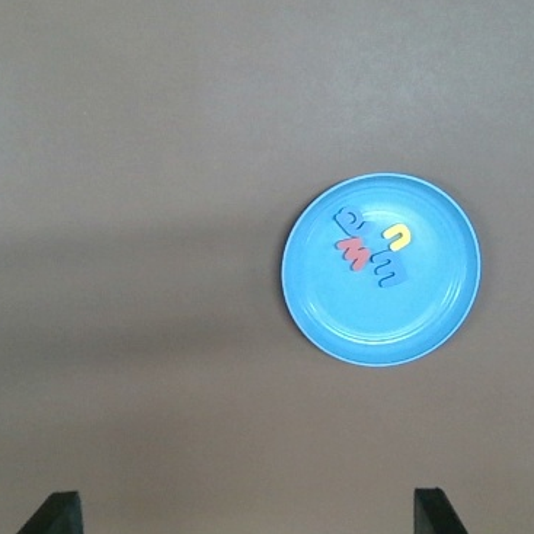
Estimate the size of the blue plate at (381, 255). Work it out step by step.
Physical span ≈ 19.6 cm
Edge pixels: (283, 269), (479, 269)
Span in pixels = 479 - 283 = 196 px
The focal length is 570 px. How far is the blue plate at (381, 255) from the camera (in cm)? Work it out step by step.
Depth = focal length · physical span / span in pixels = 570 · 19.6 / 196 = 57.0 cm
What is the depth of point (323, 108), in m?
0.54
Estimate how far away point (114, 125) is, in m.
0.55
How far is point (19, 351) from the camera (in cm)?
60.8
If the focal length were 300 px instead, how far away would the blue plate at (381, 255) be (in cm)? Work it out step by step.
Depth = focal length · physical span / span in pixels = 300 · 19.6 / 196 = 30.0 cm
